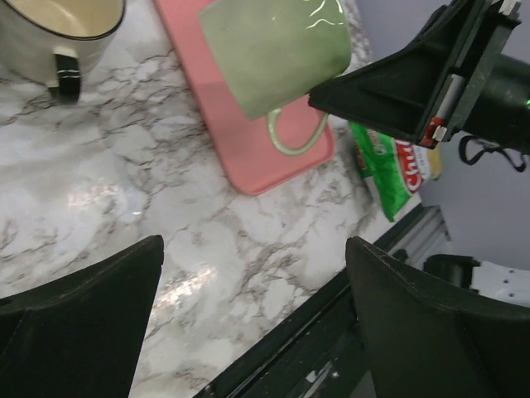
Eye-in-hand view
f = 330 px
If the robot pushed the handle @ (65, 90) sideways toward the mug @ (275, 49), would it push to the left or right, as seen by the camera? -> Right
Tap the mug on its side farthest from the handle. Does it scoot right or left as the camera sees it? -> Left
